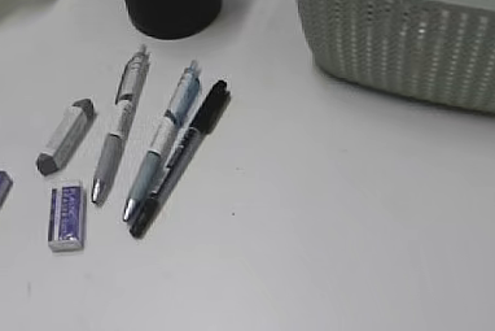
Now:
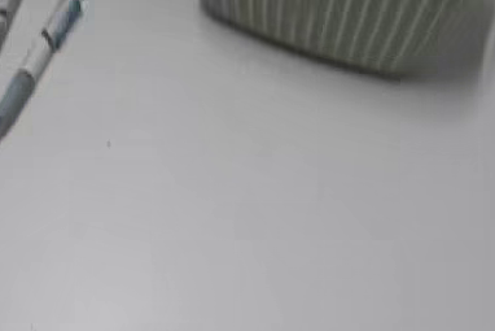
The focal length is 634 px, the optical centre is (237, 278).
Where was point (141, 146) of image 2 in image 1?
[269, 215]
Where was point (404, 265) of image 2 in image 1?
out of view
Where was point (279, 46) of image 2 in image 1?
[400, 97]
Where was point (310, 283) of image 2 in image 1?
out of view
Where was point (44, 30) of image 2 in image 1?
[168, 109]
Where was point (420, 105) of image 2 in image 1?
out of view
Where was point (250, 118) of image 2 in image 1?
[377, 176]
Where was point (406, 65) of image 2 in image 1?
out of view
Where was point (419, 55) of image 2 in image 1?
out of view
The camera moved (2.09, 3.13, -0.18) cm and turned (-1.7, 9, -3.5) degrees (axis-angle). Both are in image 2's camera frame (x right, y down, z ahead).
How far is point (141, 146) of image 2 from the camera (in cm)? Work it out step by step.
Match in image 1: (269, 215)
Lens distortion: small
With the camera's turn undone = (269, 215) rotated by (1.7, -9, 3.5) degrees = (174, 195)
Disparity in y = 195 - 146 = 49 px
Pixels from centre = 195 - 278 = -83 px
Depth = (focal length × move down - pixels from centre × move ahead) / disparity = (634 × 3.13 - (-83) × (-0.18)) / 49 = (1984.42 - 14.94) / 49 = 1969.48 / 49 = 40.2 cm
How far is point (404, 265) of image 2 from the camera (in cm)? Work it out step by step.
Match in image 1: out of view, so can't triangulate
Depth by eye ≈ 38.3 cm
